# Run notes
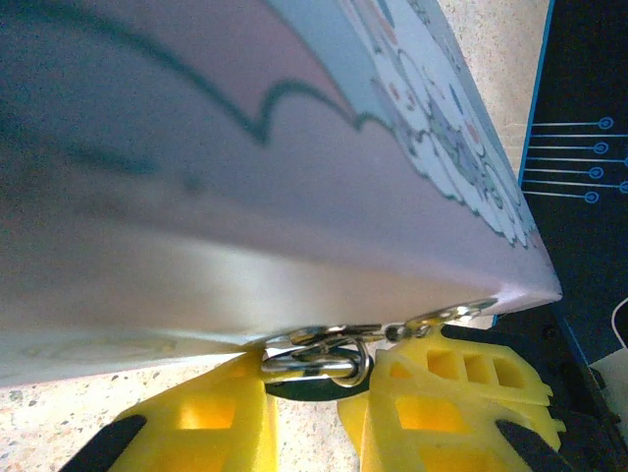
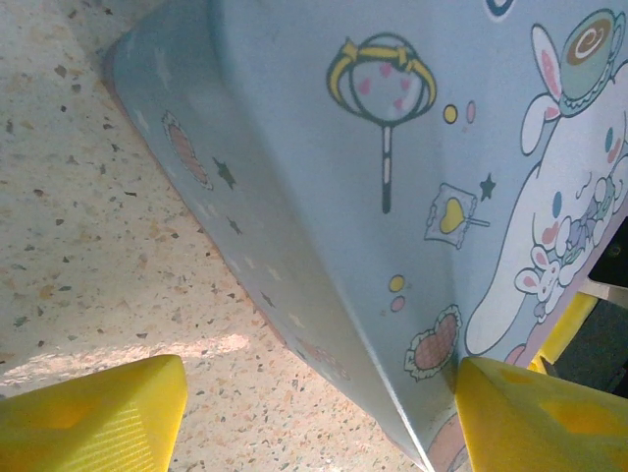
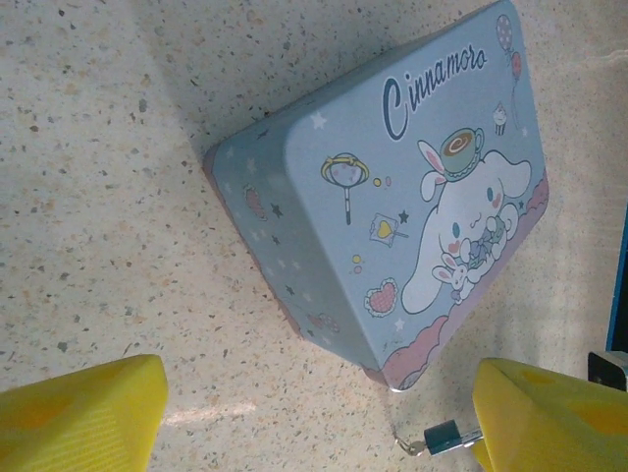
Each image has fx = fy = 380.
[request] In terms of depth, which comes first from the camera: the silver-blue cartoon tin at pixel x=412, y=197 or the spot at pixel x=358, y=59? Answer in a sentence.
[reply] In this photo, of the silver-blue cartoon tin at pixel x=412, y=197 and the spot at pixel x=358, y=59, the one closer to the camera is the silver-blue cartoon tin at pixel x=412, y=197.
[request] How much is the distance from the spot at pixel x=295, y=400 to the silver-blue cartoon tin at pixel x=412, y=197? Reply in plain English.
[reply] Straight-line distance, the spot at pixel x=295, y=400 to the silver-blue cartoon tin at pixel x=412, y=197: 14.3 cm.
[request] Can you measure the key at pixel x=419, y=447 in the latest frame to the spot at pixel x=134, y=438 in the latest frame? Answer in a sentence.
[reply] The estimated distance from the spot at pixel x=134, y=438 in the latest frame to the key at pixel x=419, y=447 in the latest frame is 28.2 cm.
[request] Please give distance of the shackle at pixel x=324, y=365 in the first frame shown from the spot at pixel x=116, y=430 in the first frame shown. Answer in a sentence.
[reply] The actual distance between the shackle at pixel x=324, y=365 in the first frame shown and the spot at pixel x=116, y=430 in the first frame shown is close to 3.7 cm.
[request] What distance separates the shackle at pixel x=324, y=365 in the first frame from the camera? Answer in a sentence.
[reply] The scene depth at the shackle at pixel x=324, y=365 in the first frame is 7.7 cm.
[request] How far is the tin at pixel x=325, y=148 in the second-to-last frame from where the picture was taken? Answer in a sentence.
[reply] The range from the camera to the tin at pixel x=325, y=148 in the second-to-last frame is 5.3 cm.
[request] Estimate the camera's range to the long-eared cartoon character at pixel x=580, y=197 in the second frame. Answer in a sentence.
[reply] The long-eared cartoon character at pixel x=580, y=197 in the second frame sits 11.3 cm from the camera.
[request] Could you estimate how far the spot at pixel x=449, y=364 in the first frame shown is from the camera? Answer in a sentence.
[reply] The depth of the spot at pixel x=449, y=364 in the first frame shown is 12.6 cm.
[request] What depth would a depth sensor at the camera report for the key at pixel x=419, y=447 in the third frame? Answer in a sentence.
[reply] The estimated depth of the key at pixel x=419, y=447 in the third frame from the camera is 30.2 cm.
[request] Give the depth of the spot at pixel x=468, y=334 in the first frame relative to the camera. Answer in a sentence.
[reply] The camera sees the spot at pixel x=468, y=334 in the first frame at a depth of 13.4 cm.
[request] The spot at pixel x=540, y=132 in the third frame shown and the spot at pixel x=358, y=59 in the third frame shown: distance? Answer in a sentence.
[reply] A string stretched from the spot at pixel x=540, y=132 in the third frame shown to the spot at pixel x=358, y=59 in the third frame shown would measure 26.1 cm.
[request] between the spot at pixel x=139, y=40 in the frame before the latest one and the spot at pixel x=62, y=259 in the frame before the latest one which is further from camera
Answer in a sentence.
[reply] Of the spot at pixel x=139, y=40 in the frame before the latest one and the spot at pixel x=62, y=259 in the frame before the latest one, the more distant from the viewpoint is the spot at pixel x=62, y=259 in the frame before the latest one.
